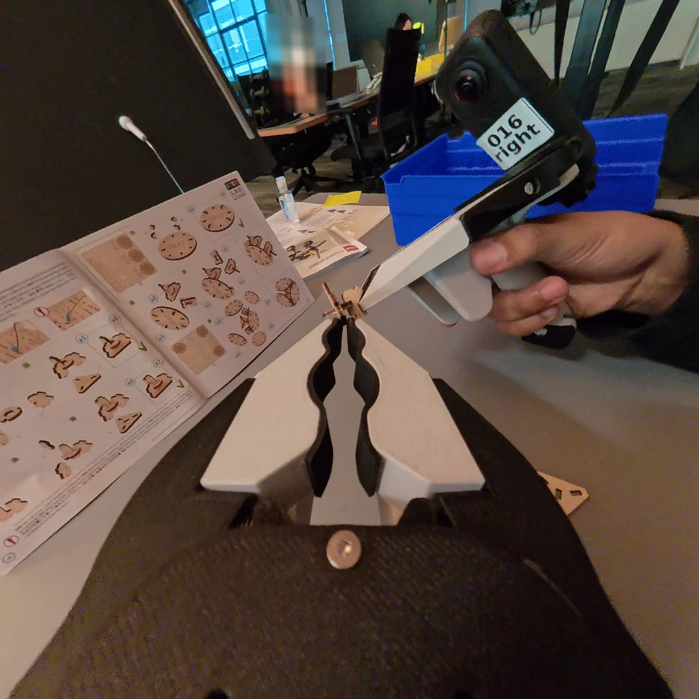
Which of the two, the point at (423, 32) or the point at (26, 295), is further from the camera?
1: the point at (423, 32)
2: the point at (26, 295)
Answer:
1
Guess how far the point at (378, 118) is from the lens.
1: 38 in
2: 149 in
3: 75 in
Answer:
3
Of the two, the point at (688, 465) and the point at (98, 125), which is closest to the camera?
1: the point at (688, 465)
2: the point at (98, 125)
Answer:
1
